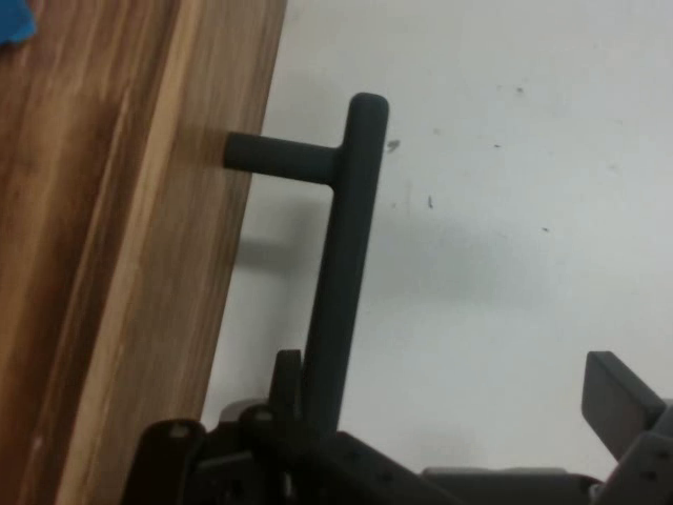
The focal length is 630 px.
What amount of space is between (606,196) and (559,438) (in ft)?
0.36

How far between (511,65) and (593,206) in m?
0.08

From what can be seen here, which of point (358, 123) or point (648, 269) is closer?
point (358, 123)

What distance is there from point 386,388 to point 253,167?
0.11m

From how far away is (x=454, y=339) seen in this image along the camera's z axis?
28.1 cm

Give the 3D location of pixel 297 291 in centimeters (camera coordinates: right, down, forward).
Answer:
(-1.8, 1.8, 29.0)

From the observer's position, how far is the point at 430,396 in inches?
10.86

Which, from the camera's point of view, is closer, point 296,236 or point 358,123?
point 358,123

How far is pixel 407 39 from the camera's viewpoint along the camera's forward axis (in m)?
0.32

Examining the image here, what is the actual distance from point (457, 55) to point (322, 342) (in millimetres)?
172

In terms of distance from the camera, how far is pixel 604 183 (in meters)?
0.30

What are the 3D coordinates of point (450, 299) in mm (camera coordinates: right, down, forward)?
(51, 21, 285)

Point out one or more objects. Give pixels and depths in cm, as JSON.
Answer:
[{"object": "handle", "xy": [343, 263], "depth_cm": 22.2}]

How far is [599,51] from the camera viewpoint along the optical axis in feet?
1.02

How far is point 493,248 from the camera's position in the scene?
0.29 m

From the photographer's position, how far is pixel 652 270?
0.29m

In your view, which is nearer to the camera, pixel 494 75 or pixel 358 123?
pixel 358 123

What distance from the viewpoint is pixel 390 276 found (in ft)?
0.95
